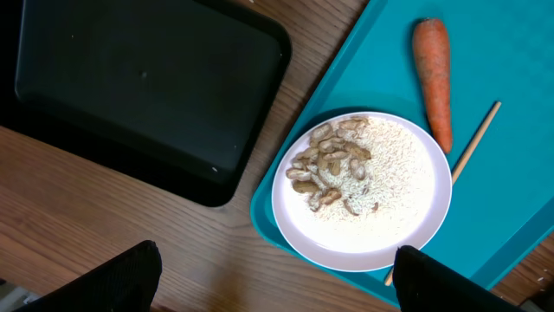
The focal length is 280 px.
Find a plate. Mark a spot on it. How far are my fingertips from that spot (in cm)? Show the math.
Where the fingertips would meet: pixel (274, 256), depth ≈ 9.5 cm
Plate: pixel (347, 258), depth ≈ 33.1 cm
Forward = object depth − fingertip depth = 33.1 − 9.5 = 23.6 cm
Right of the fingertips ≈ 8.3 cm
Down from the fingertips ≈ 8.7 cm
Distance = √(forward² + right² + down²) = √(23.6² + 8.3² + 8.7²) = 26.5 cm
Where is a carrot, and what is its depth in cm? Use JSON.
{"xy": [429, 40], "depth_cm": 23.8}
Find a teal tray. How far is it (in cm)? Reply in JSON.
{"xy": [499, 221], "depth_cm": 31.9}
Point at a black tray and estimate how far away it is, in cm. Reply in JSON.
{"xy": [112, 61], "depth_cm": 28.0}
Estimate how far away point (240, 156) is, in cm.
30.7
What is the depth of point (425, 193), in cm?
30.1
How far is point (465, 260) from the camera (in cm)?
33.8
